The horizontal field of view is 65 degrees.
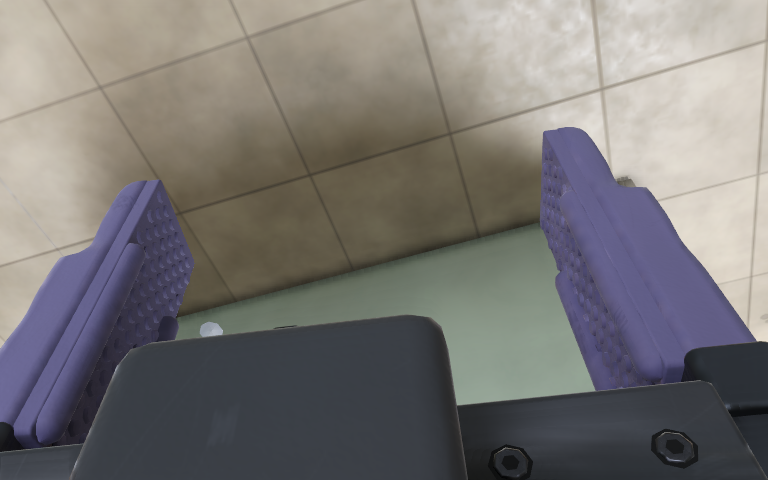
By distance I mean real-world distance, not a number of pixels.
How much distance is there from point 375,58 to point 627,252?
3.525 feet

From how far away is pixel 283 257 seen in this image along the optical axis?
55.16 inches

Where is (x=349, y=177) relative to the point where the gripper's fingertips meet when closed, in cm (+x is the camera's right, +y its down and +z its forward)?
(-6.6, -12.2, 111.9)

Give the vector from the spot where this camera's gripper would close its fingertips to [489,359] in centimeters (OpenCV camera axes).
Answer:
(19.9, 22.8, 94.3)

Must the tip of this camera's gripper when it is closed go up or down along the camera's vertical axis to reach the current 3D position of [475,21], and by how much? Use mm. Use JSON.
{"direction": "up", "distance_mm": 384}

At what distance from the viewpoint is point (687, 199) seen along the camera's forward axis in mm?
1334

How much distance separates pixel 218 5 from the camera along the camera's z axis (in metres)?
1.060

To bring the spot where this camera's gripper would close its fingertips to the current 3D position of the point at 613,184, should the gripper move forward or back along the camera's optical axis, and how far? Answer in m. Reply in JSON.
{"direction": "back", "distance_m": 0.034}

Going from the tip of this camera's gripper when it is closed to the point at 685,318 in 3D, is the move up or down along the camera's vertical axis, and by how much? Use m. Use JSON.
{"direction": "down", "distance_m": 0.022}

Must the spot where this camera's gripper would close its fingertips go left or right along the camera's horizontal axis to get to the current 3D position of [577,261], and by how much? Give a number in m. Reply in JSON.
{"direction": "right", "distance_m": 0.048}

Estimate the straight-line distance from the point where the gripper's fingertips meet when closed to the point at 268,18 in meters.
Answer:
1.015

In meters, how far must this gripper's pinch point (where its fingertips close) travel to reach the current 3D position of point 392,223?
1.194

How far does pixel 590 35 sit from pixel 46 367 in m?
1.167

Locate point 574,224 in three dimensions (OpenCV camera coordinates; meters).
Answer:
(0.037, -0.003, 0.118)

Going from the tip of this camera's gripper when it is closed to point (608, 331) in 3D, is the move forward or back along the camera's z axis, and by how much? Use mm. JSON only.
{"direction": "back", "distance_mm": 48}

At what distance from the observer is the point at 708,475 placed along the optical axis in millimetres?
63

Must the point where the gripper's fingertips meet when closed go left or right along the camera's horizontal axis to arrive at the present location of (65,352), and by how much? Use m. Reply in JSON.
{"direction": "left", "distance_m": 0.048}

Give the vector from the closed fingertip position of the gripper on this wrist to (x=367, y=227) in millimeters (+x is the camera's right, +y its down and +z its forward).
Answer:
(-30, -18, 1198)

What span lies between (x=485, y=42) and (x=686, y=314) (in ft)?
3.593

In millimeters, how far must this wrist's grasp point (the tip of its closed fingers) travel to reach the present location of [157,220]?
50
